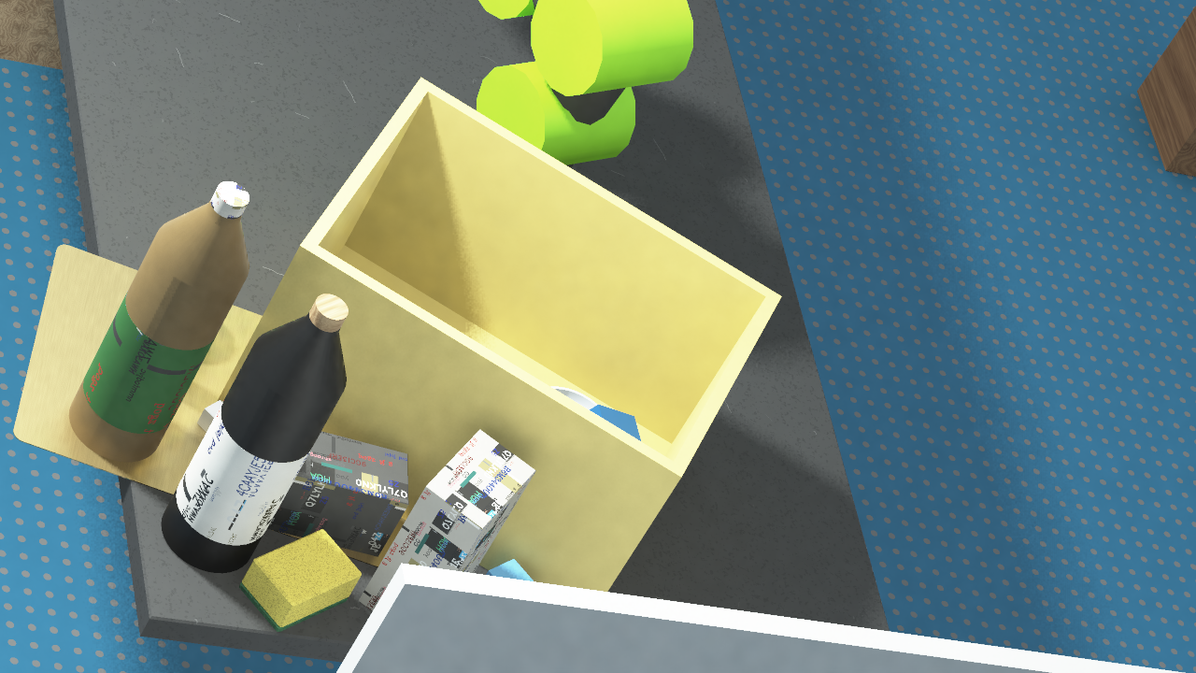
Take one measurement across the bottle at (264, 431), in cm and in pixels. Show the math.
Actual span ≈ 8.6 cm
Opposite edges: (220, 407), (307, 454)
Span in the image = √((307 - 220)² + (454 - 407)²) = 99 px
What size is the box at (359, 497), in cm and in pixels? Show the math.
Actual span ≈ 10.7 cm
Opposite edges: (294, 480), (405, 509)
Span in the image = √((405 - 294)² + (509 - 480)²) = 115 px
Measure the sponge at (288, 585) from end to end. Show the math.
Actual span ≈ 9.8 cm
Opposite edges: (251, 602), (348, 558)
Span in the image = √((348 - 251)² + (602 - 558)²) = 107 px
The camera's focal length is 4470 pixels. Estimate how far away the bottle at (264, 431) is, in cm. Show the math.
Depth = focal length · actual span / span in the image = 4470 · 8.6 / 99 = 388.3 cm
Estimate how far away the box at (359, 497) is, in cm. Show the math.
Depth = focal length · actual span / span in the image = 4470 · 10.7 / 115 = 415.9 cm
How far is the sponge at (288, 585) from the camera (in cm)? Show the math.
Depth = focal length · actual span / span in the image = 4470 · 9.8 / 107 = 409.4 cm
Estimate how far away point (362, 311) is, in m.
4.03
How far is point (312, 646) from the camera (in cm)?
400.8
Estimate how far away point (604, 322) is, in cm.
431.2
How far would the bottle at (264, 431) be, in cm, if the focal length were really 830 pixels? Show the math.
Depth = focal length · actual span / span in the image = 830 · 8.6 / 99 = 72.1 cm
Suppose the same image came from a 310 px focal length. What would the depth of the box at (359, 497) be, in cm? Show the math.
Depth = focal length · actual span / span in the image = 310 · 10.7 / 115 = 28.8 cm
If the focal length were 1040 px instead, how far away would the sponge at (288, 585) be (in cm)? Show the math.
Depth = focal length · actual span / span in the image = 1040 · 9.8 / 107 = 95.3 cm
